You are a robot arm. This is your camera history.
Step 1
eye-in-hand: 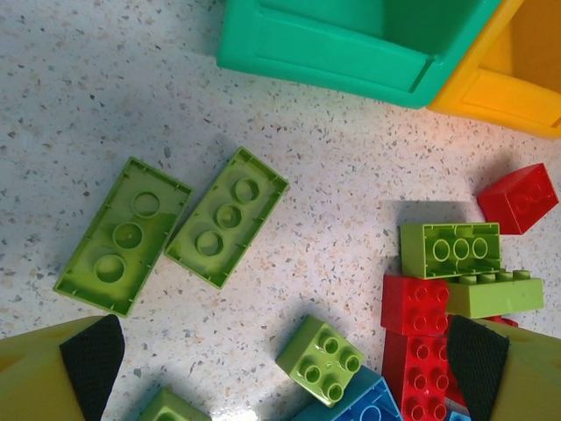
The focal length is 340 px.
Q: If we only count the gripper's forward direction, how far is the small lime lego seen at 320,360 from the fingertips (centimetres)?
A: 5.1 cm.
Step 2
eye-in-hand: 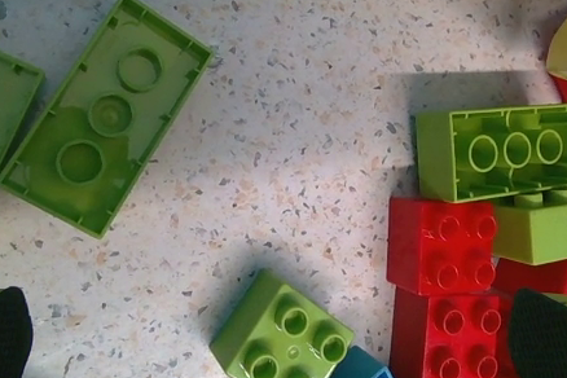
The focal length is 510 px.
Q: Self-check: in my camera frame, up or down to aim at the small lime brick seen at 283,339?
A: Down.
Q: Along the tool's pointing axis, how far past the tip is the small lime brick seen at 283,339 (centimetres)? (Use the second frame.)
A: 4.0 cm.
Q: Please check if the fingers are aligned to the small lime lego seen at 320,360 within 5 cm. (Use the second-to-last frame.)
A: No.
